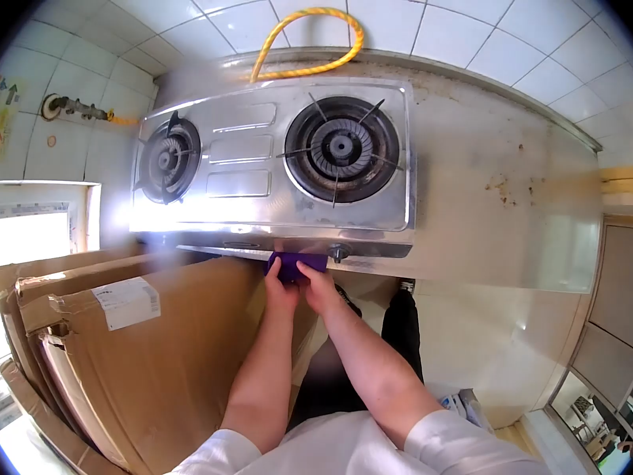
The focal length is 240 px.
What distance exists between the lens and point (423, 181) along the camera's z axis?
2.352ft

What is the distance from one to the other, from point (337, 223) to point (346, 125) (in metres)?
0.195

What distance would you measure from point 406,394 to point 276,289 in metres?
0.339

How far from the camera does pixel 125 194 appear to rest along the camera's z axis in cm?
53.5

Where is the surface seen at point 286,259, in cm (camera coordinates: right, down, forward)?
(-6.8, 5.1, 55.8)

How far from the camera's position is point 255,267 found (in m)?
0.596

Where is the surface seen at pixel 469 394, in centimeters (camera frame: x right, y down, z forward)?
(119.7, 120.9, 132.9)

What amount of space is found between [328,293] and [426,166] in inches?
20.07

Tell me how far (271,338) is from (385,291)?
97.8 centimetres

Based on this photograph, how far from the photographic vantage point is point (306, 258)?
1.814 feet

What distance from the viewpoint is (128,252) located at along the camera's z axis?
55.1 centimetres

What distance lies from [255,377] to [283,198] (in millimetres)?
327

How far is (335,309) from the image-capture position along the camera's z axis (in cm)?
45.8

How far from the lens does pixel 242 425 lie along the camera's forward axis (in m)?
0.254

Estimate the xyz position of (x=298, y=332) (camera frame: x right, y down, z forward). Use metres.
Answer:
(-0.088, 0.467, 1.142)

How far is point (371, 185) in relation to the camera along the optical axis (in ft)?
1.443

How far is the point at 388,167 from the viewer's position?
0.431 metres

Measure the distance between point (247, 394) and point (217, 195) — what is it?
15.55 inches
